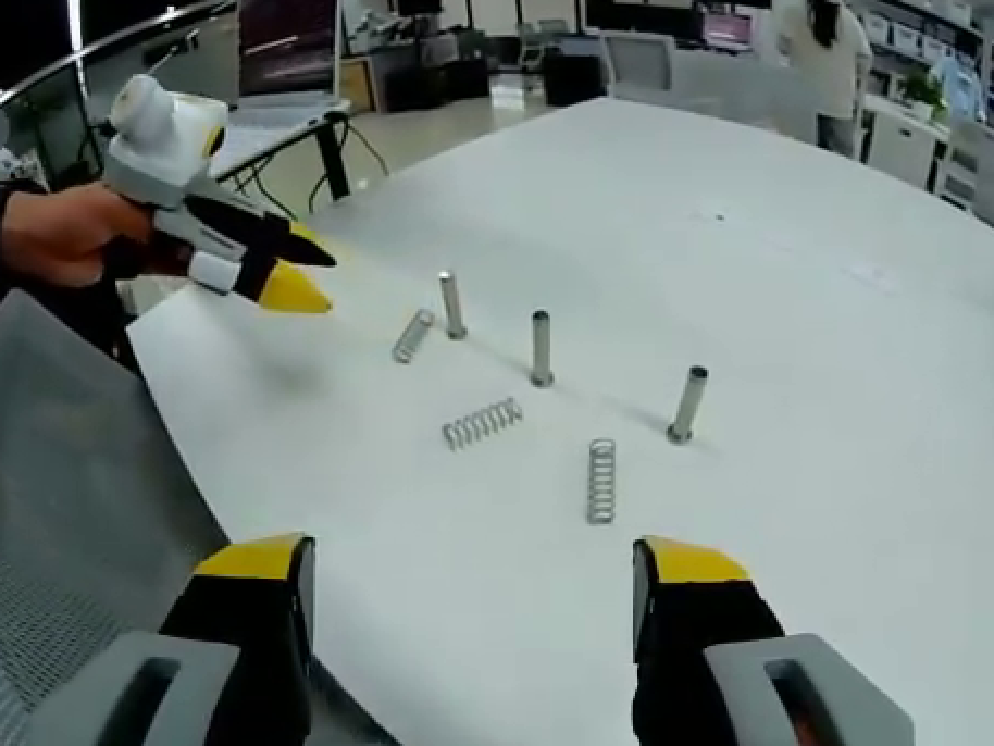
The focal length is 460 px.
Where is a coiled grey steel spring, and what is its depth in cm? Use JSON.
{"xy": [481, 423], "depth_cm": 30.4}
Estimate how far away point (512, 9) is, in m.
4.681
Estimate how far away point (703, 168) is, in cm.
62.5
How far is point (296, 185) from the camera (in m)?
2.997
